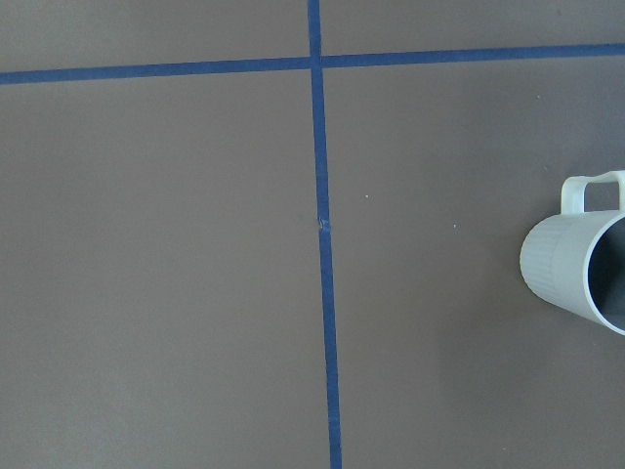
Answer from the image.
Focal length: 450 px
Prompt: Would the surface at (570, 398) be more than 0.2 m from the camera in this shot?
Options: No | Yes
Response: Yes

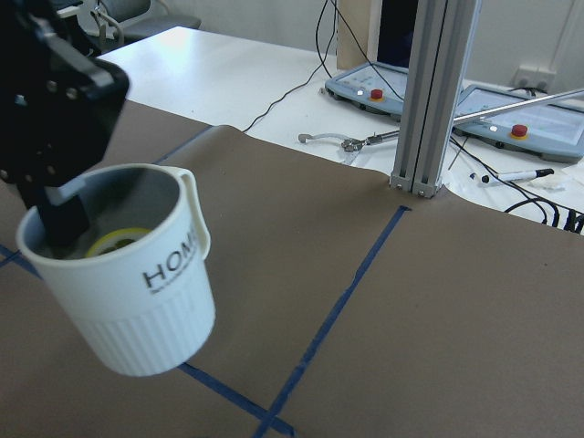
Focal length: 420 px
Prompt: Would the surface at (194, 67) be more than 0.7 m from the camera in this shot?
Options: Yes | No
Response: Yes

